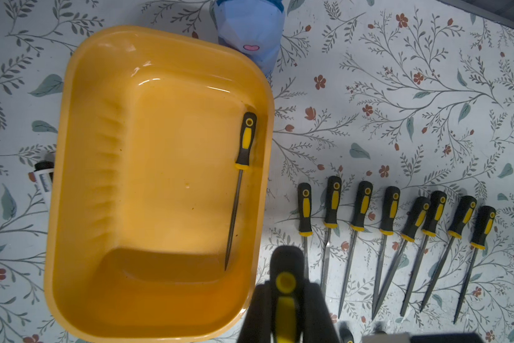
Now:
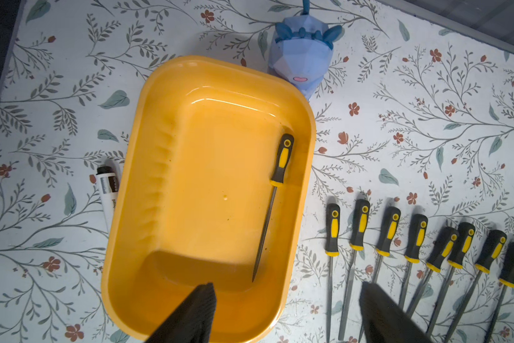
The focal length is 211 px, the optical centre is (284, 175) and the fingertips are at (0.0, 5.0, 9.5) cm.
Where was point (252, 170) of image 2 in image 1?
[215, 154]
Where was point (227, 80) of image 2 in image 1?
[171, 54]
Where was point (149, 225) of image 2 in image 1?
[103, 222]
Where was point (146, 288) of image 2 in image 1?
[106, 290]
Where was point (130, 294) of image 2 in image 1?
[85, 298]
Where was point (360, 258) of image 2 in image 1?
[335, 235]
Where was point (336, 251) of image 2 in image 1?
[309, 231]
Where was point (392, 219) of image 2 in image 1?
[364, 193]
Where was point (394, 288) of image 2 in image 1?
[370, 261]
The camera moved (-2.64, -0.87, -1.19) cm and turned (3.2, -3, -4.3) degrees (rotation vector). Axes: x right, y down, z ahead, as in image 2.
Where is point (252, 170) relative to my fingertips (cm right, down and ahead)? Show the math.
In image 1: (215, 154)
Lens distortion: small
Corrected for the turn = (215, 154) rotated by (-3.2, 3, 4.3) degrees = (229, 161)
Shift in x = 229 - 252 = -23 px
Pixels from centre = 229 - 284 = -55 px
Depth = (focal length × move right - pixels from centre × move ahead) / shift = (211 × (-2.64) - (-55) × (-1.19)) / (-23) = (-557.04 - 65.45) / (-23) = -622.49 / (-23) = 27.1 cm
Right of the camera = (x - centre x) × depth / focal length = (252 - 284) × 27.1 / 211 = -4.1 cm
Down from the camera = (y - centre y) × depth / focal length = (170 - 175) × 27.1 / 211 = -0.6 cm
Offset = (right, down, depth) - fingertips = (-4.1, -0.6, 27.1) - (0.0, 5.0, 9.5) = (-4.1, -5.6, 17.6) cm
Would closing now pinch that exact spot? no
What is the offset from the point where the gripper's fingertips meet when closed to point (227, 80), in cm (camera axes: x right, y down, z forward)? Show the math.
In image 1: (171, 54)
Lens distortion: small
Corrected for the turn = (171, 54) rotated by (-3.2, 3, 4.3) degrees = (196, 65)
Shift in x = 196 - 227 = -31 px
Pixels from centre = 196 - 284 = -88 px
Depth = (focal length × move right - pixels from centre × move ahead) / shift = (211 × (-2.64) - (-88) × (-1.19)) / (-31) = (-557.04 - 104.72) / (-31) = -661.76 / (-31) = 21.3 cm
Right of the camera ≈ -5.8 cm
Down from the camera ≈ -9.1 cm
Offset = (right, down, depth) - fingertips = (-5.8, -9.1, 21.3) - (0.0, 5.0, 9.5) = (-5.8, -14.1, 11.8) cm
Would closing now pinch that exact spot? no
